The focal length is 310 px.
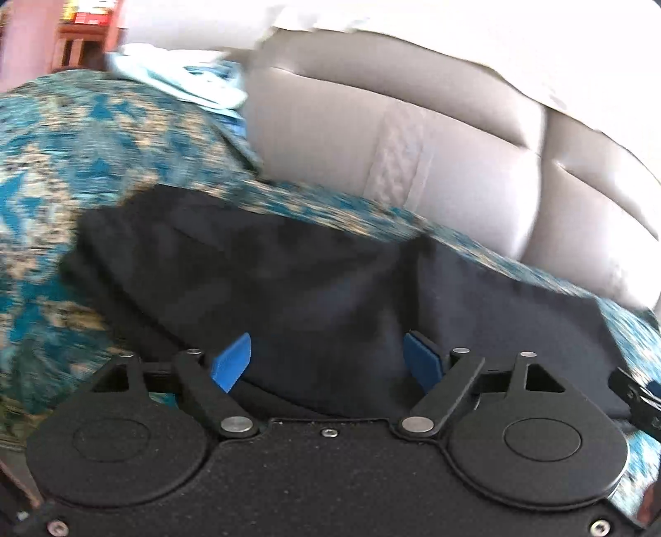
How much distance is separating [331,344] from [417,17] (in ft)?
2.416

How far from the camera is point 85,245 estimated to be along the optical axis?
0.690 feet

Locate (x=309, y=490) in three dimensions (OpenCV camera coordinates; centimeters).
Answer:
(-0.3, 4.0, 4.2)

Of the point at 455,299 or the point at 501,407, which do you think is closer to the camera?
the point at 501,407

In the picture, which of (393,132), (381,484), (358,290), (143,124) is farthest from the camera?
(393,132)

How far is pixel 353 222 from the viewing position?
452 millimetres

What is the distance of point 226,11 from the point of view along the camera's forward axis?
728 mm

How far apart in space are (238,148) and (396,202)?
317 millimetres

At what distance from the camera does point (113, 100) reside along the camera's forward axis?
1.017 ft

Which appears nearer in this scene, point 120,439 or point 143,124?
point 120,439

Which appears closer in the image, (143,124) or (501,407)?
(501,407)

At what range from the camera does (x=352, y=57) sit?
1.793 ft

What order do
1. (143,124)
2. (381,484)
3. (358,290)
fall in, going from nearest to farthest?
1. (381,484)
2. (358,290)
3. (143,124)

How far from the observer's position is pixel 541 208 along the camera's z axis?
575 mm

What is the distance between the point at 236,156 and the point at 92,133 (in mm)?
307

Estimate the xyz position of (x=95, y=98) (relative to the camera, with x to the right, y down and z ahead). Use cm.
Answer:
(-31.8, -22.1, 28.3)

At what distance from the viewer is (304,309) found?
8.87 inches

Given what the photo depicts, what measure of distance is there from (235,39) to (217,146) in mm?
581

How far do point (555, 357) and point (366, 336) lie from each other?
224 millimetres

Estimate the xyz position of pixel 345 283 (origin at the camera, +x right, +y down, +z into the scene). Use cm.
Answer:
(1.4, 1.9, 26.2)

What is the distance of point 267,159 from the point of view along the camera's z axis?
1.899 ft

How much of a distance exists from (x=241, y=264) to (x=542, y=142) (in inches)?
28.91

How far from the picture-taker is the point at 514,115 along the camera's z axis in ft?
1.808
